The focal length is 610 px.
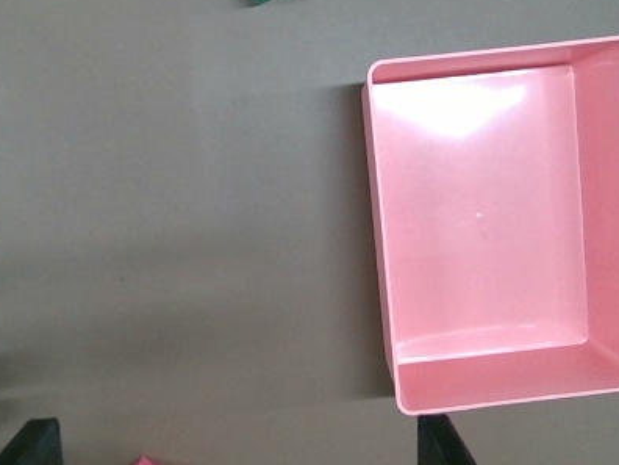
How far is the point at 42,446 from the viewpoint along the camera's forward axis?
0.138 meters

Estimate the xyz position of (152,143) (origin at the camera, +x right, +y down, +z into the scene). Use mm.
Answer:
(-163, -92, 616)

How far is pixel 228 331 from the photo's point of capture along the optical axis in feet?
2.136

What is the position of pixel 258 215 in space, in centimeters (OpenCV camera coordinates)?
(-5.4, -1.8, 63.4)

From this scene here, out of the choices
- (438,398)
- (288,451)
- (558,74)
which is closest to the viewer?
(438,398)

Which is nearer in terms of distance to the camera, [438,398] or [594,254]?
[438,398]

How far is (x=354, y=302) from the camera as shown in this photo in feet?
2.149

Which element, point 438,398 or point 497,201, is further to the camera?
point 497,201

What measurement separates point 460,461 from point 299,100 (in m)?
0.527

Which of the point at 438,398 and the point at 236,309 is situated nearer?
the point at 438,398

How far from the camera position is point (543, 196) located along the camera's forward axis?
0.651 m

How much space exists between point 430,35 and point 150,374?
1.522ft

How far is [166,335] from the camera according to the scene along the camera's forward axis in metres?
0.647

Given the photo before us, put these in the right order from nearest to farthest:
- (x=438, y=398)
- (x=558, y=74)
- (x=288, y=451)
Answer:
(x=438, y=398), (x=558, y=74), (x=288, y=451)

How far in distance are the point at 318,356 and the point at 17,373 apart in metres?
0.324

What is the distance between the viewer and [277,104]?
0.618 metres

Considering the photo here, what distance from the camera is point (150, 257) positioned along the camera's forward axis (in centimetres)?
63.3

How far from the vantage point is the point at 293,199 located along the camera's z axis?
63.4 centimetres

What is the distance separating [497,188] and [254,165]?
258 mm

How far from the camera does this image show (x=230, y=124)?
2.029ft

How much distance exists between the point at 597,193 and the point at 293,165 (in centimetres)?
31.5

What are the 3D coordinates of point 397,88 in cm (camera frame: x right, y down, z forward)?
(9.1, -14.9, 62.3)

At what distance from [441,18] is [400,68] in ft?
0.355
